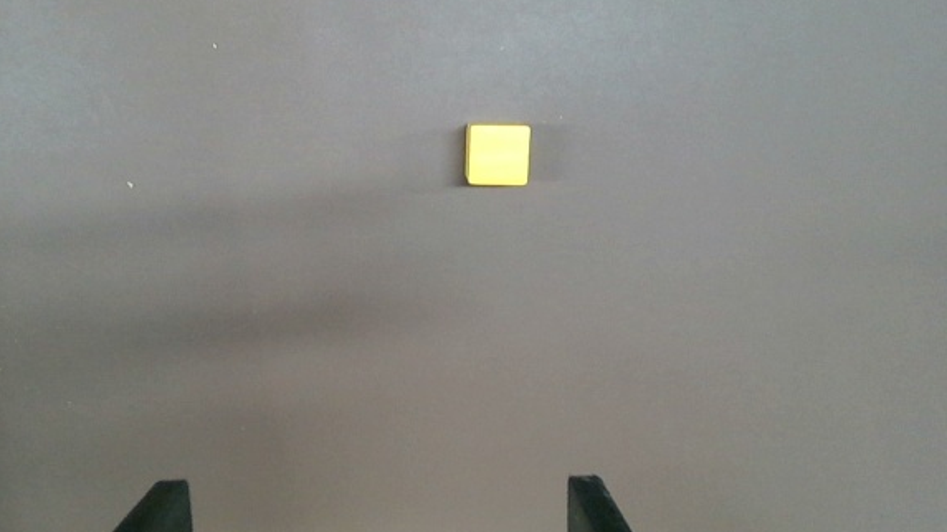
the block near x=498, y=156 distance from fingertips ... 16 inches.
